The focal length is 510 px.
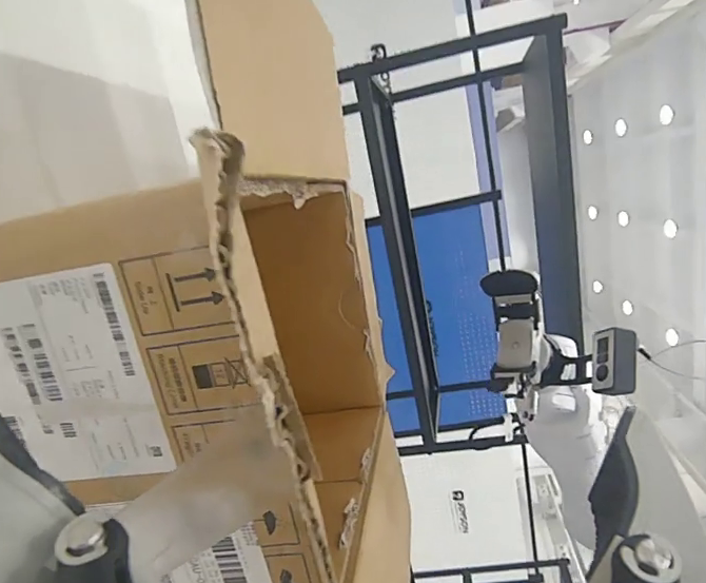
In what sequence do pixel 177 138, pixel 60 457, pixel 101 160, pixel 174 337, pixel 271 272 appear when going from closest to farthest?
pixel 174 337, pixel 60 457, pixel 101 160, pixel 271 272, pixel 177 138

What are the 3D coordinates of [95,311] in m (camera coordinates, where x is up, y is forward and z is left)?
(-0.008, 0.220, 0.110)

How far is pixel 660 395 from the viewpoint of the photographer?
5803 millimetres

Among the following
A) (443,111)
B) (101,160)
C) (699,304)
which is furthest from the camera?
(699,304)

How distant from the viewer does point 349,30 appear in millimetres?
3066

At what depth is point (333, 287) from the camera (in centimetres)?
46.1

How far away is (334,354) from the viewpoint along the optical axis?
18.64 inches

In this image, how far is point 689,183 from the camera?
529.1cm

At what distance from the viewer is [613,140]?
230.82 inches

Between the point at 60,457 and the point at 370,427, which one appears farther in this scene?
the point at 370,427

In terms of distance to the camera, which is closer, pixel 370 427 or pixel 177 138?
pixel 370 427

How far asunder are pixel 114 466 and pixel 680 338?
656.7 centimetres

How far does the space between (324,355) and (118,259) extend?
0.923 feet

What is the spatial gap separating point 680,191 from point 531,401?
19.402ft

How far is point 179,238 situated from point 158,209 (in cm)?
1.3

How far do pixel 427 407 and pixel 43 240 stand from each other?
97.4 cm

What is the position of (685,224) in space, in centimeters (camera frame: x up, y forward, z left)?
(74.5, 538.2, -356.1)

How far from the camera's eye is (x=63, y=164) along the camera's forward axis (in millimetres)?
361

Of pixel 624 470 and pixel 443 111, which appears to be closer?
pixel 624 470

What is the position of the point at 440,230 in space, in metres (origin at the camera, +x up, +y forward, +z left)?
(0.364, 3.158, -0.534)

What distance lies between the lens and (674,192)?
5474mm

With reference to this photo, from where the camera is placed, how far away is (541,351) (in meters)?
0.556
